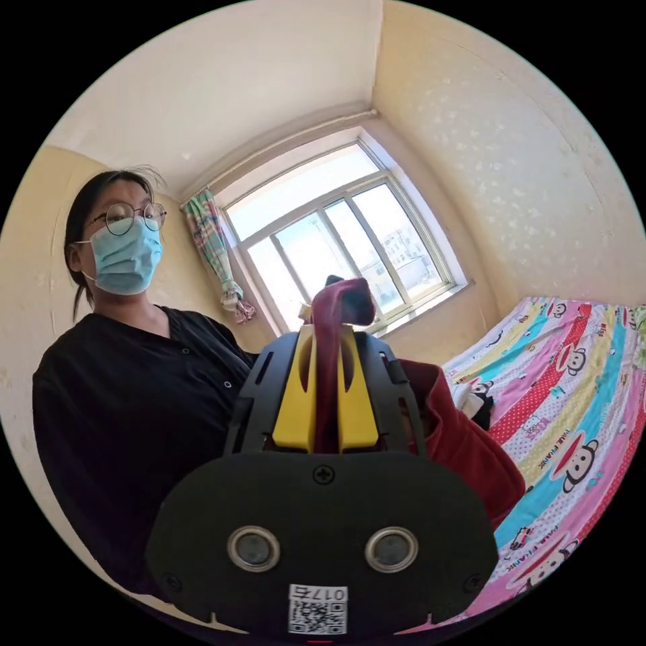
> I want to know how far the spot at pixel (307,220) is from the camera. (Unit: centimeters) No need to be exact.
187 cm.
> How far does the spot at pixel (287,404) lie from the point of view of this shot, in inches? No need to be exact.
3 in.
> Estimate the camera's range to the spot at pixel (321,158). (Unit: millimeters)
1809 mm.
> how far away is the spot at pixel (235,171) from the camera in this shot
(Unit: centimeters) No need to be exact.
162 cm.
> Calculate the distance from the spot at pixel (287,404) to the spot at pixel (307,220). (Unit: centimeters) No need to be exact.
216 cm.
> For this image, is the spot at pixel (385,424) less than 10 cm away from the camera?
Yes.
